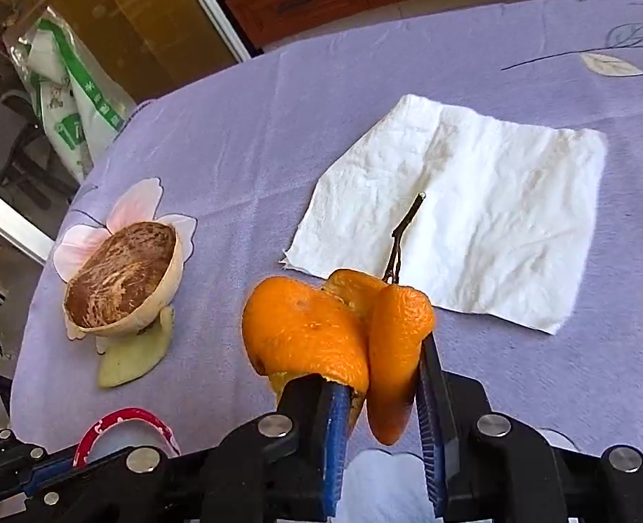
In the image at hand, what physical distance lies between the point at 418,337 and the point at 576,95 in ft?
0.76

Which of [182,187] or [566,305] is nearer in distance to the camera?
[566,305]

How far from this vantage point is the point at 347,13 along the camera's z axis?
3.864 ft

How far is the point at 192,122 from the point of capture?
0.40 metres

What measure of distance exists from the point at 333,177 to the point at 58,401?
11.30 inches

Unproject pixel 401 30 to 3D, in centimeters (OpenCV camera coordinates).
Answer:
(6.7, -20.6, 34.1)

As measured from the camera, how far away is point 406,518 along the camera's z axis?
0.538 feet

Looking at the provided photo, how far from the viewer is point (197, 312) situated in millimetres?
274

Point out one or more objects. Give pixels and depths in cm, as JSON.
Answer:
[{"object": "tabletop", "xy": [635, 234], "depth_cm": 17.7}, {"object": "brown-and-cream streaked shell bowl", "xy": [123, 287], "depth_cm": 31.1}, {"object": "white paper towel", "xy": [481, 220], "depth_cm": 21.9}]

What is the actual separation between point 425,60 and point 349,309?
0.27m

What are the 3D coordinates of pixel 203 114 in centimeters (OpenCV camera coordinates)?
(-12.2, -14.4, 40.3)

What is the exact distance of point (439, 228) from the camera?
0.22m

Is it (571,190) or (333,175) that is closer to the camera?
(571,190)

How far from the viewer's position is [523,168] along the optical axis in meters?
0.22

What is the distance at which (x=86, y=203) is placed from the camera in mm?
386

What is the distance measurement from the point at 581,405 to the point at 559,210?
0.10 meters

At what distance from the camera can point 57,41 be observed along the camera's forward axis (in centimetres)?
79.4

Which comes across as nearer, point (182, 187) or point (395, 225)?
point (395, 225)
